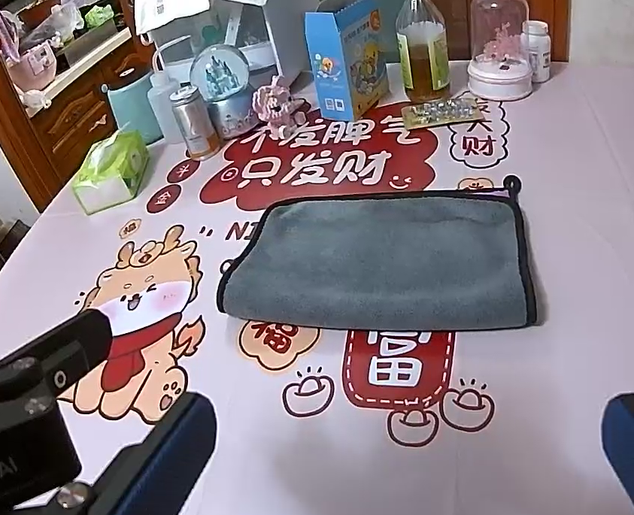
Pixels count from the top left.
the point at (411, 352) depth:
383 mm.
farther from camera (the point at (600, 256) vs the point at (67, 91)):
The point at (67, 91).
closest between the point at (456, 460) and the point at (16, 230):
The point at (456, 460).
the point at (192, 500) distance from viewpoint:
334 mm.
